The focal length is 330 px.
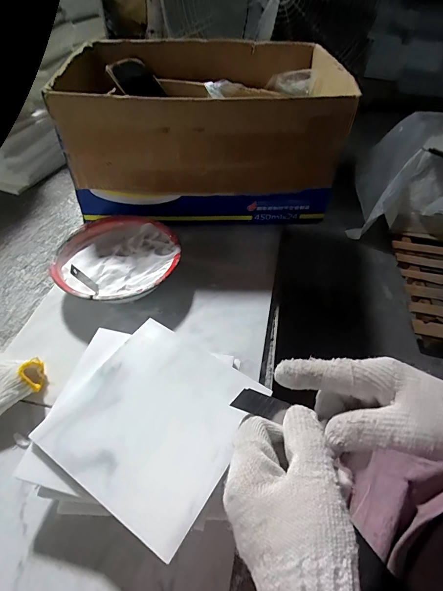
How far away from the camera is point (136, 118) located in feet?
1.397

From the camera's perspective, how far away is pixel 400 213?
144.6 cm

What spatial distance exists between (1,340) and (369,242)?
5.284 feet

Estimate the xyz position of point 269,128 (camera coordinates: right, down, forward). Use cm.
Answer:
(6.4, -22.1, 44.4)

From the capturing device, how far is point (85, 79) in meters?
0.506

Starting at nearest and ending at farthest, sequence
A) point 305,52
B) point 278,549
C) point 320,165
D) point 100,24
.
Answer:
1. point 278,549
2. point 320,165
3. point 305,52
4. point 100,24

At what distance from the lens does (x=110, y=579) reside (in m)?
0.267

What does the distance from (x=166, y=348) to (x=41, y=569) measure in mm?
202

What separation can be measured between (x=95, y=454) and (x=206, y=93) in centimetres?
62.5

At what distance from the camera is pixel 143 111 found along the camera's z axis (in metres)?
0.418

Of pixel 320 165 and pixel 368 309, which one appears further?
pixel 368 309

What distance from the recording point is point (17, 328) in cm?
43.9

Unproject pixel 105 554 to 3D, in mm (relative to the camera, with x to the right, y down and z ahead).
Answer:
(-96, 215, 278)

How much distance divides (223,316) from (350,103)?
0.322 meters

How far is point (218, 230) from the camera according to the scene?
55.2 cm

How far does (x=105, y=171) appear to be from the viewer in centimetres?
48.9

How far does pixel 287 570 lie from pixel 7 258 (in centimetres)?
54.8

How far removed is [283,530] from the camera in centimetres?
18.1

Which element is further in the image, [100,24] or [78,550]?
[100,24]

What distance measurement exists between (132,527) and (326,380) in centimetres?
17.8

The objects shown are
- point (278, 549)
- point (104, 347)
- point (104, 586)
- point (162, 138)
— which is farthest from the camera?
point (162, 138)

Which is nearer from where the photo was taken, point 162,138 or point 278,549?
point 278,549

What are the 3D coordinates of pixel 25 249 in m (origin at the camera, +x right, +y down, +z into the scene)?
(-0.315, -0.074, 0.539)
